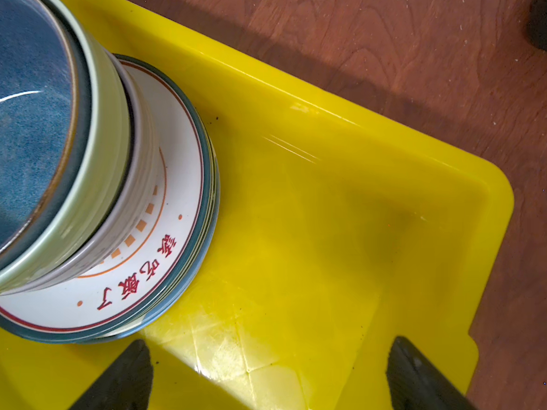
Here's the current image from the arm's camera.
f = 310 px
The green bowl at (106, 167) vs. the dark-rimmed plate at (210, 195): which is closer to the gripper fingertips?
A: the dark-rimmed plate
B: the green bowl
B
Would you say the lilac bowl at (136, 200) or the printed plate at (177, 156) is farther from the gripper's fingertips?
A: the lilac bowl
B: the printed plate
B
